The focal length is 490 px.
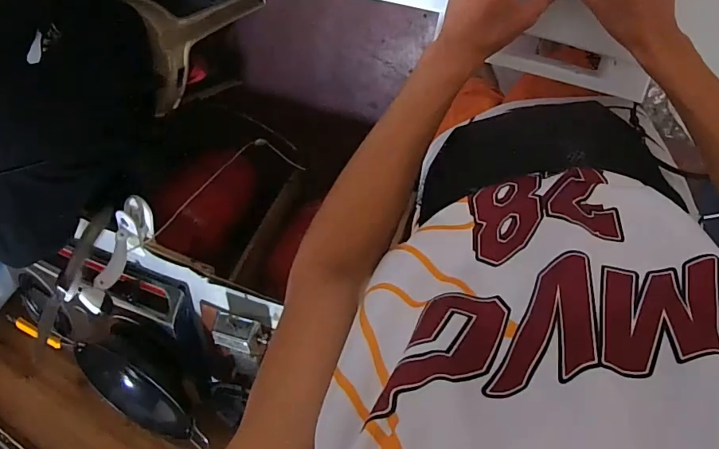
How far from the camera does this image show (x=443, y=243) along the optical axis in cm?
36.7

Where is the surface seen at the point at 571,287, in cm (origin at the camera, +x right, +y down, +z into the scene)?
(11.5, 3.8, 25.2)

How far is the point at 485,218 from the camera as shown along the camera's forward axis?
363 mm

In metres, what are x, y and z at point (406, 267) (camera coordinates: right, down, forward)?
(0.033, 0.032, 0.358)

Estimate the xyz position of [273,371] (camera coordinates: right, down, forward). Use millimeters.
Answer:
(-64, 105, 336)

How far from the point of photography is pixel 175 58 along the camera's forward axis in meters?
1.122

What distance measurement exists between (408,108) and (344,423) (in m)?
0.285

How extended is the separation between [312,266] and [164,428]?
3.238 ft

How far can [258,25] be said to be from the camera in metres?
1.434

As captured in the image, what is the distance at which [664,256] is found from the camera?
0.878 feet

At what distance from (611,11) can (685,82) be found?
9.6 centimetres

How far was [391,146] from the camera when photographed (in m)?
0.423

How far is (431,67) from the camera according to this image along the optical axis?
440 millimetres

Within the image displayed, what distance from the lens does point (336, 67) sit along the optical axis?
1.449 m

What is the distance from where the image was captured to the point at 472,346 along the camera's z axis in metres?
0.262
